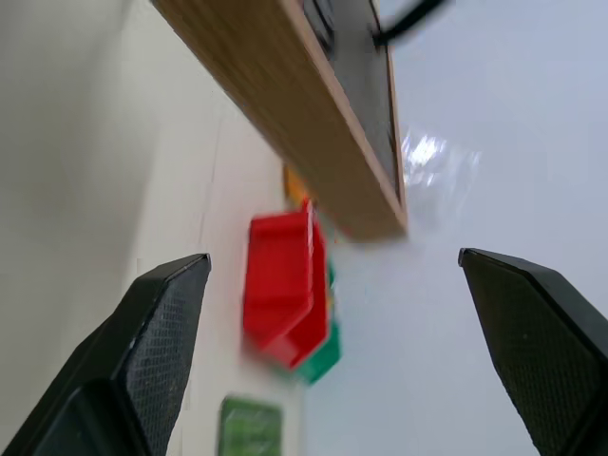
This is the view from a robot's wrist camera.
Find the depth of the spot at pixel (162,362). 6.9 centimeters
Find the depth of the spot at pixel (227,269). 39.7 centimeters
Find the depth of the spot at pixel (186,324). 8.3 centimeters
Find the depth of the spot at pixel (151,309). 6.7 centimeters
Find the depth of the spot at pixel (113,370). 5.7 centimeters
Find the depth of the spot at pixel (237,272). 41.9 centimeters
